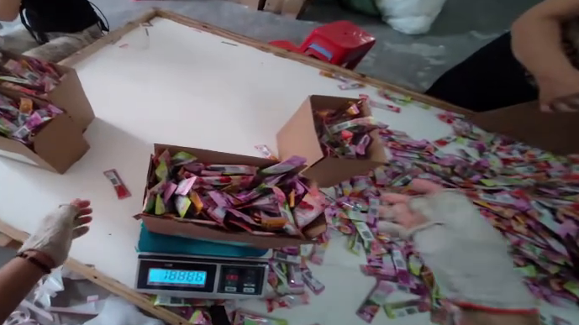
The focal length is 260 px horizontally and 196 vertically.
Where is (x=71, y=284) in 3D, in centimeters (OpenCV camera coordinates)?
(-88.8, 70.7, 88.3)

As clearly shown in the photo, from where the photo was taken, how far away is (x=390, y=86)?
1.25m

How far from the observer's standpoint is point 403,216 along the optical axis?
0.33 m

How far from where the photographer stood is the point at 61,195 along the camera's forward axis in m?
0.50

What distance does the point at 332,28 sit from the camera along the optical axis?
5.348ft

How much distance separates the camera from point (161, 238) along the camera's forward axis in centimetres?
46.8

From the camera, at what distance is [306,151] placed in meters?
0.66

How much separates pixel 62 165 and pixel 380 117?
1074 mm

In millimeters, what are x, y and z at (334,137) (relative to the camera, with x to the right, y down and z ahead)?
(96, -81, 735)

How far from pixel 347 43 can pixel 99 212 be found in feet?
5.31

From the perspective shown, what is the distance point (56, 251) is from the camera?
0.27m

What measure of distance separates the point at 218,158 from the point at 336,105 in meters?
0.48

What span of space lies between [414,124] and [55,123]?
45.84 inches

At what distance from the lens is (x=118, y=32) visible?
86.9 centimetres

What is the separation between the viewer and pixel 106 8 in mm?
1680

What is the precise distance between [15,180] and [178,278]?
511 millimetres

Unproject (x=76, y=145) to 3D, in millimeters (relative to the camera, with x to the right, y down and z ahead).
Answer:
(-529, -57, 539)
